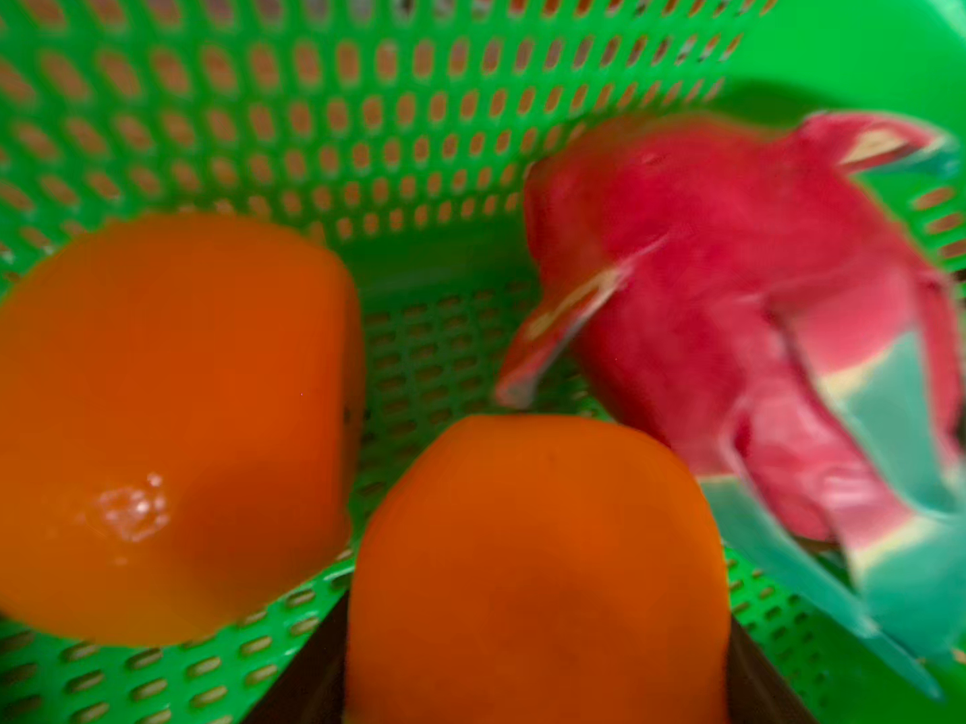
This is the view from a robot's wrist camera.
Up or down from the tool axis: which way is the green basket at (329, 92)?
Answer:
up
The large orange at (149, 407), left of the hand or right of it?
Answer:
left
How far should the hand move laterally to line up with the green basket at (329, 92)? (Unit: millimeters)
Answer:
39 millimeters left
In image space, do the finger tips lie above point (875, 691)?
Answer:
yes
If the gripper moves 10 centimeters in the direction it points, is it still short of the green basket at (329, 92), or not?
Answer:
no
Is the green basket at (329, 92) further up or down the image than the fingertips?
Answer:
up
